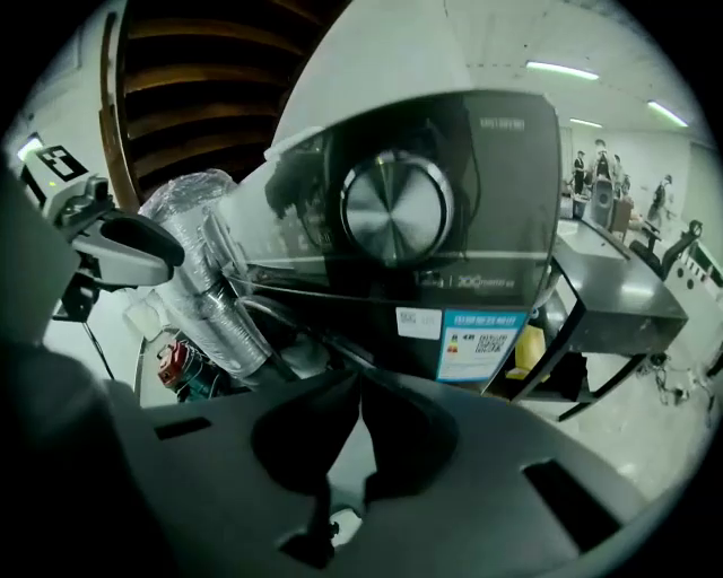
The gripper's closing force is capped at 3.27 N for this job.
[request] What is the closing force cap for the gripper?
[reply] 3.27 N
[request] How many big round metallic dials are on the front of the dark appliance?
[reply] One
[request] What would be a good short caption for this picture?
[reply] Gripper facing a dark appliance panel
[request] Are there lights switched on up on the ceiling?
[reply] Yes, bright strip lights are glowing on the ceiling.
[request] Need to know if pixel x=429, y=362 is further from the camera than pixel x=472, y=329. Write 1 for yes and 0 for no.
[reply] 1
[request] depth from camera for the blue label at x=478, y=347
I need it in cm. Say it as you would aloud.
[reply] thirteen centimetres
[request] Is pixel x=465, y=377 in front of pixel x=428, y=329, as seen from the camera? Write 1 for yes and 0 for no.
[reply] 0
